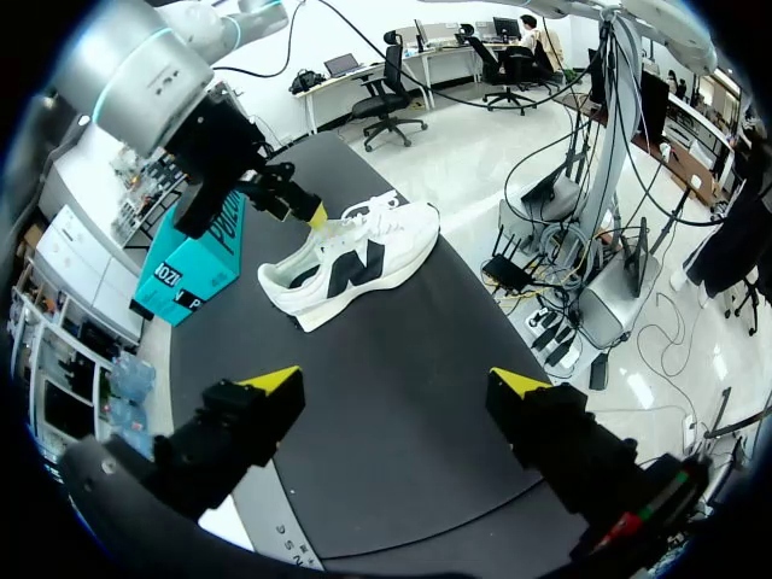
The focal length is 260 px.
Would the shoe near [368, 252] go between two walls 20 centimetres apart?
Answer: Yes.
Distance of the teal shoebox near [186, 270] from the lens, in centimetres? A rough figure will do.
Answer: ~42 centimetres.
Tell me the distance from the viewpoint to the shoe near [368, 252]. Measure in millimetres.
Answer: ~353 millimetres.
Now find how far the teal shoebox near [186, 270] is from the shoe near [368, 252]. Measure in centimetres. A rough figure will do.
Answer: ~42 centimetres.
